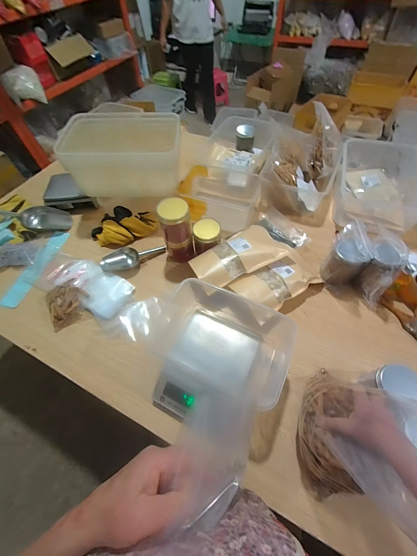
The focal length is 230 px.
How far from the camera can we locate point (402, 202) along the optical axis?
2.873 feet

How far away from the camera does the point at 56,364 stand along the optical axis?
63.0 cm

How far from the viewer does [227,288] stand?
642 millimetres

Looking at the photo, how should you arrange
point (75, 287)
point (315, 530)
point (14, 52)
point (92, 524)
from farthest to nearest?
point (14, 52), point (75, 287), point (315, 530), point (92, 524)

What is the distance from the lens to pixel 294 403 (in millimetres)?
547

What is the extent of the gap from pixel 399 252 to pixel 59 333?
0.936 m

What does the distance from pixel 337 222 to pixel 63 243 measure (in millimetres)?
1001

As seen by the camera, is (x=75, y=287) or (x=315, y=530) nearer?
(x=315, y=530)

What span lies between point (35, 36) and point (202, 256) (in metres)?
2.125

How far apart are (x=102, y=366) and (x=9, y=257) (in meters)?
0.522

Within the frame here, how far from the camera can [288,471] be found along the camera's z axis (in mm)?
491

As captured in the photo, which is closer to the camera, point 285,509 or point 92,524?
point 92,524

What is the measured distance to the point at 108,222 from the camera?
2.728 feet

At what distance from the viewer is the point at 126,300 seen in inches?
27.57

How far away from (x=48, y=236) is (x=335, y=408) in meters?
0.997

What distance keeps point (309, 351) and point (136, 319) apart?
1.589 feet

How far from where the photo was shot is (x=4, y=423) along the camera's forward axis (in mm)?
1179

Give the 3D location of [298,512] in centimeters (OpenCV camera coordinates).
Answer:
(17.5, 46.0, 45.4)

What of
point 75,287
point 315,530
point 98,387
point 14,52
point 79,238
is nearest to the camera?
point 315,530

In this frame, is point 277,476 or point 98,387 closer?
point 277,476

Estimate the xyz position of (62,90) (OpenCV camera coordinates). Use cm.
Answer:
(-121.3, -155.6, 192.6)

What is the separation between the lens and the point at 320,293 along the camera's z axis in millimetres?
704

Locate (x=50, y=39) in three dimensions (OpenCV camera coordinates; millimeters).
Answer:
(-1134, -1711, 1667)
